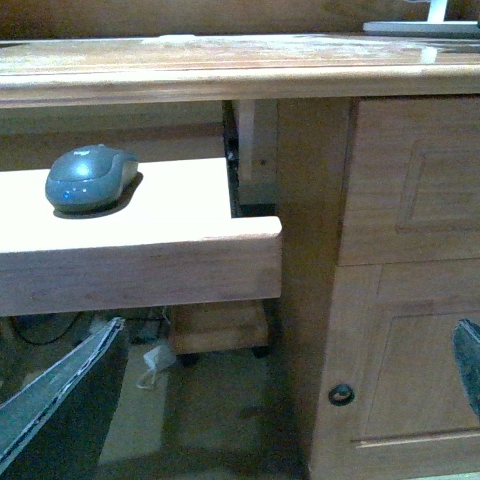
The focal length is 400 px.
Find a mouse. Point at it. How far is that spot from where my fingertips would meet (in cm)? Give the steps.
Where the fingertips would meet: at (285, 334), depth ~ 10.0 cm
Mouse: at (88, 179), depth ~ 27.0 cm
Ahead = object depth - fingertip depth = 27.0 - 10.0 = 17.0 cm
Right of the fingertips ~ -12.1 cm
Down from the fingertips ~ -6.7 cm
Straight-line distance = sqrt(ahead**2 + right**2 + down**2) = sqrt(17.0**2 + (-12.1)**2 + (-6.7)**2) = 21.9 cm
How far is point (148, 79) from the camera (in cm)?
31.9
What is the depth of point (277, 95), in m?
0.34
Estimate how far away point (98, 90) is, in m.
0.32
